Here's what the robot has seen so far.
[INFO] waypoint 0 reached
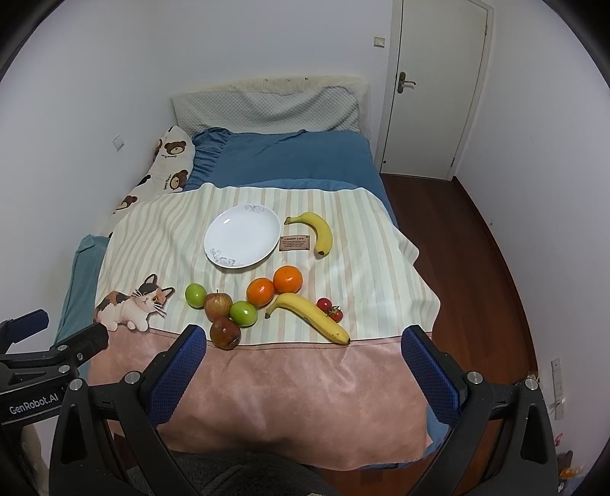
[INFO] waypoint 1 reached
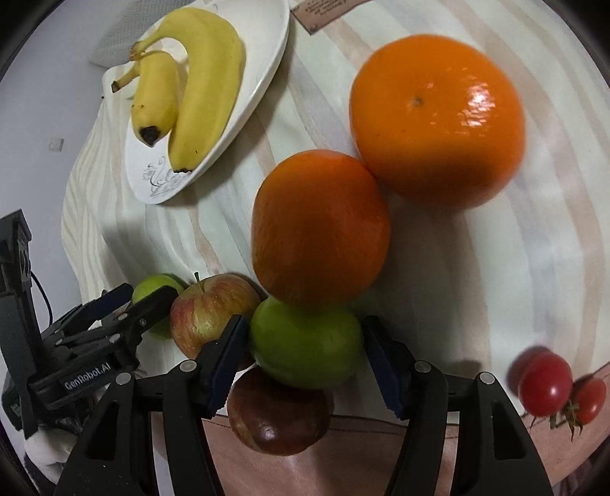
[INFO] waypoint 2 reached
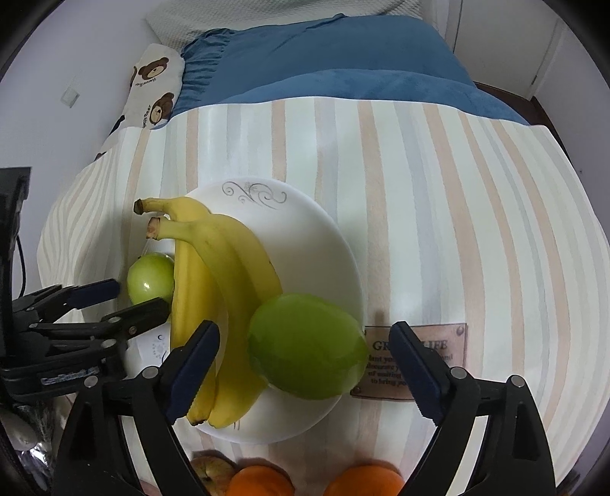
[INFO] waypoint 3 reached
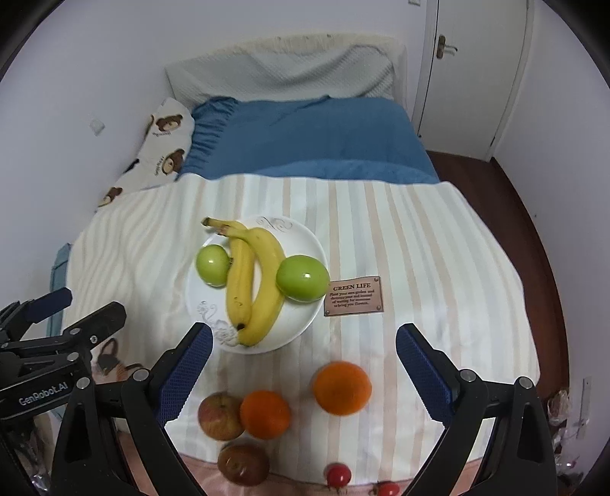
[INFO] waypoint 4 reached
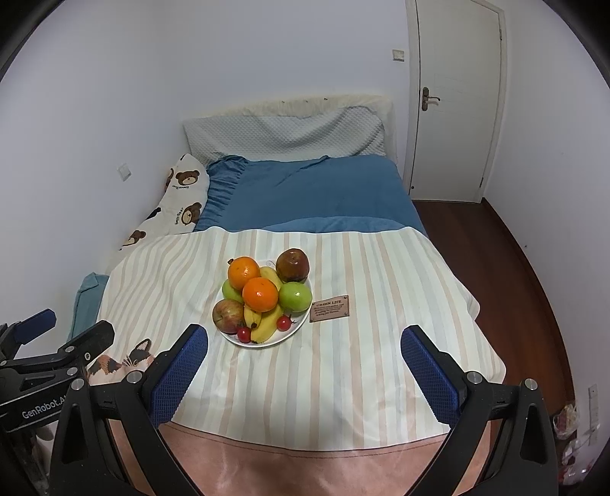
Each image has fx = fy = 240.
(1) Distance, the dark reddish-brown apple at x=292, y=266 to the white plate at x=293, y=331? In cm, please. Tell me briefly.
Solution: Somewhere around 11.7 centimeters.
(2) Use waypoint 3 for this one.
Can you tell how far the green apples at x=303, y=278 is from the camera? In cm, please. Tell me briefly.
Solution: 25.7 centimeters, roughly.
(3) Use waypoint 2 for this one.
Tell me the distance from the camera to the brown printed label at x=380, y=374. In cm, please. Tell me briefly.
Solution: It's roughly 12.4 centimeters from the lens.
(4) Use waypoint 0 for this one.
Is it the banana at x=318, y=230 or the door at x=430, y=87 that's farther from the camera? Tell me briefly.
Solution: It would be the door.
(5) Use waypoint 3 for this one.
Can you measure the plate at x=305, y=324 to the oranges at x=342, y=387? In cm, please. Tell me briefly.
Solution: Around 9.0 centimeters, point to point.
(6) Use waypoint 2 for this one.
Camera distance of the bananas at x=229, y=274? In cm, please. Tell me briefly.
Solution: 12.7 centimeters from the camera.
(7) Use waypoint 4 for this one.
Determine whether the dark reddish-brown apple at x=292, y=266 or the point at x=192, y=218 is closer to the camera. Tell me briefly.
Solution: the dark reddish-brown apple at x=292, y=266
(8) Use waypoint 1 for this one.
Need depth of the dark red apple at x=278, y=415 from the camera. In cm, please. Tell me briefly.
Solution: Maybe 9.7 centimeters.
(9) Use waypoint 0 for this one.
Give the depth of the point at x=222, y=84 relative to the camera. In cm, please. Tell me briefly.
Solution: It's roughly 134.7 centimeters from the lens.
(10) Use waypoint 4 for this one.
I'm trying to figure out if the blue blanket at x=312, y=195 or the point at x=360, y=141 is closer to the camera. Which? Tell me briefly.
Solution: The blue blanket at x=312, y=195 sits closer.
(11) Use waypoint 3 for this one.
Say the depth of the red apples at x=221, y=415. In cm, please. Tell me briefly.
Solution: Its depth is about 21.6 centimeters.
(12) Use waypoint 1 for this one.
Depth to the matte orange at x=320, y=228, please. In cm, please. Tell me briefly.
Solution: Approximately 6.9 centimeters.
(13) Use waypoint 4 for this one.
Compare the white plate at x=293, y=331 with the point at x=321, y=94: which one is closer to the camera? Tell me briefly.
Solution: The white plate at x=293, y=331 is closest.
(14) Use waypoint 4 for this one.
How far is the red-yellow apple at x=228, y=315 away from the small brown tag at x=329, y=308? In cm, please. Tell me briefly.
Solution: That's roughly 18.1 centimeters.
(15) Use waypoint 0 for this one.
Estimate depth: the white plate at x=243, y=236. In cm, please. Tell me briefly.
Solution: It's roughly 58.6 centimeters from the lens.
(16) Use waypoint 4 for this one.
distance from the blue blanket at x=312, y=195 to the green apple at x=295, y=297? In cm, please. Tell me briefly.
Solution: approx 93.4 centimeters
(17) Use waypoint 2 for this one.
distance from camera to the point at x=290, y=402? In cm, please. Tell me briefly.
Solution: Depth: 13.4 centimeters.
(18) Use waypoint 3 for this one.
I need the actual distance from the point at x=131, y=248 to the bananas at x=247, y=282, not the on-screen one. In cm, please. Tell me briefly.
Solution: Close to 23.7 centimeters.
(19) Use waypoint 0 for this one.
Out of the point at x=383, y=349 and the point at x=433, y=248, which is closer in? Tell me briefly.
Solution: Closer: the point at x=383, y=349
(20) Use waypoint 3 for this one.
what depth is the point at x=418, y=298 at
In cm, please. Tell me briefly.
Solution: Close to 25.9 centimeters.
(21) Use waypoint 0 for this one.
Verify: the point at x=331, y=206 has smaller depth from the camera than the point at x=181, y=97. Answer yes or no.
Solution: yes
